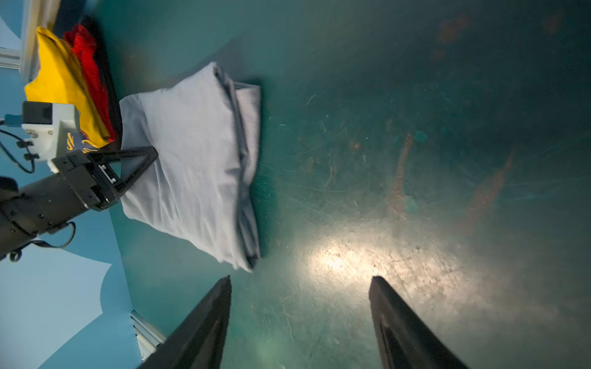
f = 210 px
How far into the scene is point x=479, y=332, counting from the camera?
~13.8 cm
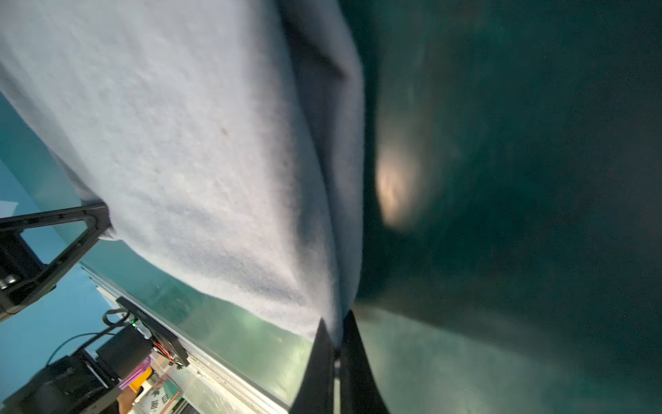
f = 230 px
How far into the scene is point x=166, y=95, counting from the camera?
~6.5 cm
